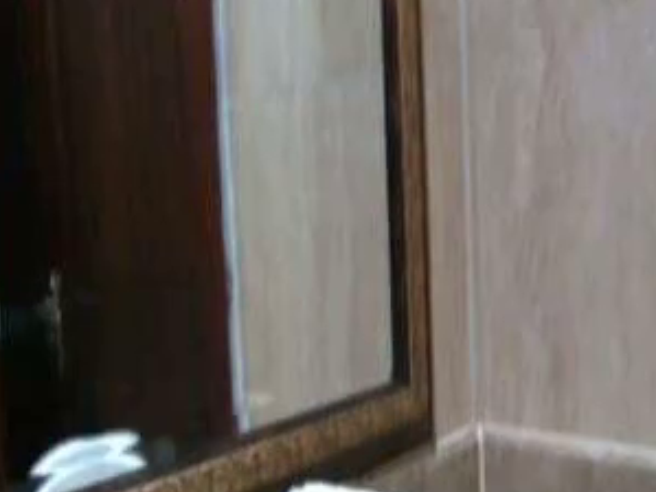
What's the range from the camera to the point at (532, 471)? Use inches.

I'd say 25.3 in.

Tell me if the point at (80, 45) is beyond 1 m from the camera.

yes

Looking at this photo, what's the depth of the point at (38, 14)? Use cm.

It's 138.6 cm away.

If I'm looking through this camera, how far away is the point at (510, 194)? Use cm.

Roughly 66.8 cm.

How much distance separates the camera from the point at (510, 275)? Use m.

Around 0.669 m.

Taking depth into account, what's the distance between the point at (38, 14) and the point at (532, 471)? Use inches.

Just about 44.6 in.

